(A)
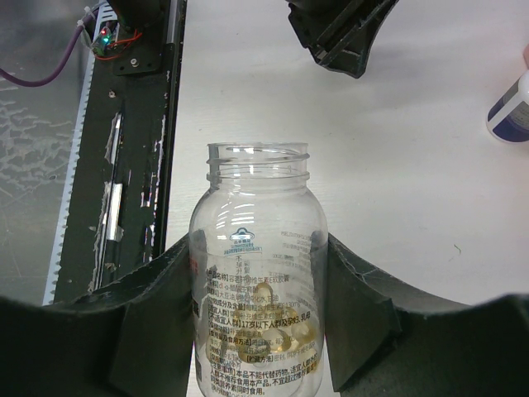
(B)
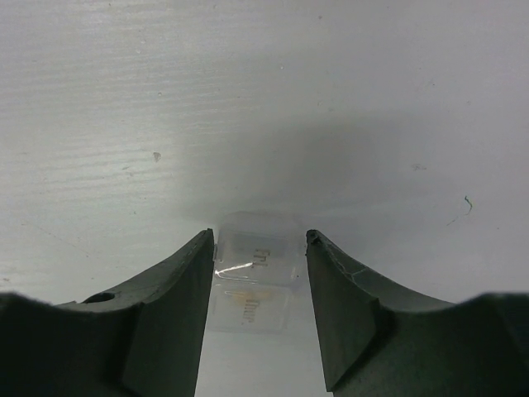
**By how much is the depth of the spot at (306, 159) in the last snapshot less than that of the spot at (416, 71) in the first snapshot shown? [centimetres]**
22.6 centimetres

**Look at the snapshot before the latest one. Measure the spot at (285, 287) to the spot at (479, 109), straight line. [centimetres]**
about 36.5 centimetres

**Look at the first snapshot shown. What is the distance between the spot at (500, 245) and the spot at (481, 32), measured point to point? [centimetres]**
about 25.4 centimetres

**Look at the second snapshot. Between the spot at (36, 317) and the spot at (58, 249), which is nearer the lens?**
the spot at (36, 317)

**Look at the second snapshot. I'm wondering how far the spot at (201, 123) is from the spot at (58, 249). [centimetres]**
about 9.5 centimetres

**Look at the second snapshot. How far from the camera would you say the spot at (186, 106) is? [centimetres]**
about 13.9 centimetres

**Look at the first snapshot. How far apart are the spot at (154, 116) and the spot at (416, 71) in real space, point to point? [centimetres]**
about 32.5 centimetres

